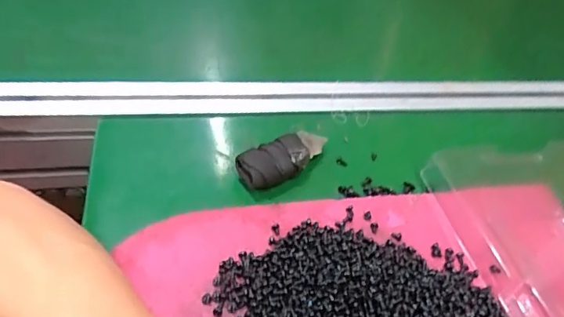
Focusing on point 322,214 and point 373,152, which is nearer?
point 322,214

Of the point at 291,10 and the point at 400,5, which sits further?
the point at 400,5

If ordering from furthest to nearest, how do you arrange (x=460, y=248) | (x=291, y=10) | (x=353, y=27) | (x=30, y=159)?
(x=353, y=27)
(x=291, y=10)
(x=30, y=159)
(x=460, y=248)

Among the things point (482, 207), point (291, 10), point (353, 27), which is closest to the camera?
point (482, 207)

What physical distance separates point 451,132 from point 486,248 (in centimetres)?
11.3

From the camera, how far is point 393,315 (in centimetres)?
24.8

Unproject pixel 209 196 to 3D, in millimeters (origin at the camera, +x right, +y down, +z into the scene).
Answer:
(-49, 26, 325)

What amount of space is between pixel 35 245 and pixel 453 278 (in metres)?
0.224

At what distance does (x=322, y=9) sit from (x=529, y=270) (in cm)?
95.2

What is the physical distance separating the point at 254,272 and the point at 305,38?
3.330 ft

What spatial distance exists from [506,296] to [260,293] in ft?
0.465

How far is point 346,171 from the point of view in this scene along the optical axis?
0.348 m

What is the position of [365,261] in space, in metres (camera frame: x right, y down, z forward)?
(0.047, 0.058, 0.271)

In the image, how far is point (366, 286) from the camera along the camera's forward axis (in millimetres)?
256

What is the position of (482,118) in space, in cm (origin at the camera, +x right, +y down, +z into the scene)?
(17.1, -3.4, 41.0)

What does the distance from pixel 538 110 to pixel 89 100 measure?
0.386 meters

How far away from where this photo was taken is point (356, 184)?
34.0 cm

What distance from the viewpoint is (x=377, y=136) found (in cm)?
37.3

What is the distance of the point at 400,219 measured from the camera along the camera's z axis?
1.029 ft

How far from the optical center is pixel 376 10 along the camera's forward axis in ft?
4.096

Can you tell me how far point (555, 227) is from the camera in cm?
32.6

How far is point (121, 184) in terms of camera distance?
1.026 feet

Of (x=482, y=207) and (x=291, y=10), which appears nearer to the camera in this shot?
(x=482, y=207)
